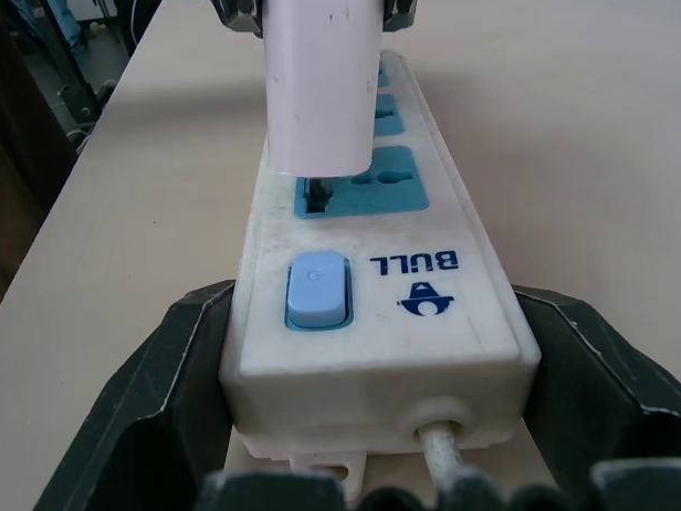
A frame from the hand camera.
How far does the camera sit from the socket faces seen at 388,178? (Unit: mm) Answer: 111 millimetres
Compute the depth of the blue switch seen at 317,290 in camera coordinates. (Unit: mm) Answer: 78 millimetres
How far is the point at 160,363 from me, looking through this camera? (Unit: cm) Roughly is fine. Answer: 6 centimetres
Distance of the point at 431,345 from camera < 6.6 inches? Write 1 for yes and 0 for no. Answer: 1
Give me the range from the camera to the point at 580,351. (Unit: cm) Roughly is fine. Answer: 7 centimetres
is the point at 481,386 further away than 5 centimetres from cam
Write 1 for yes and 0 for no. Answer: 1
